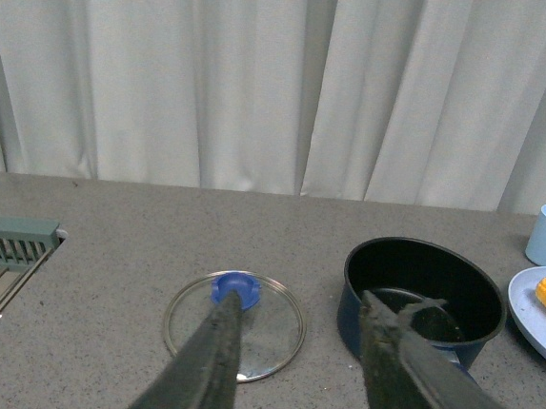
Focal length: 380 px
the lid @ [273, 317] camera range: 47.4 centimeters.
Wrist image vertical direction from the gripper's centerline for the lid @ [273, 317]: Down.
